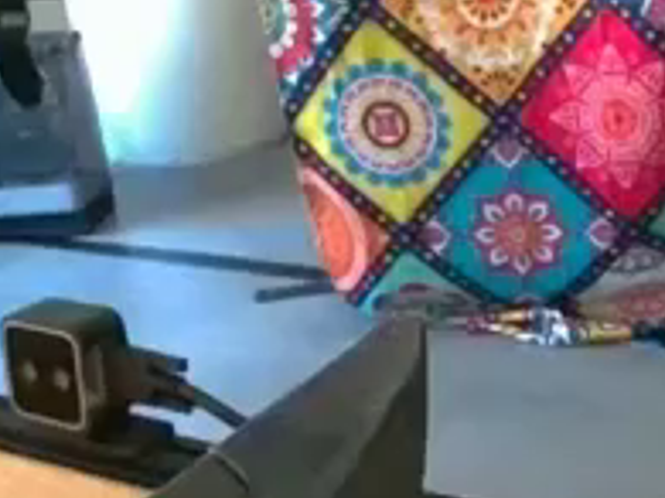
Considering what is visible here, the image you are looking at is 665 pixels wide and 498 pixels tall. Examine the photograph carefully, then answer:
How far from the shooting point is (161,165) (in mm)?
3429

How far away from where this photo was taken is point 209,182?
3.308 meters

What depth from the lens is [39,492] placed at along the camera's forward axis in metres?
0.469

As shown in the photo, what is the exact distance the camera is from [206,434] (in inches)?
18.23

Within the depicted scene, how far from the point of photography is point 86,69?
3.273 metres

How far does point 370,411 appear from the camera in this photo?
0.082 m
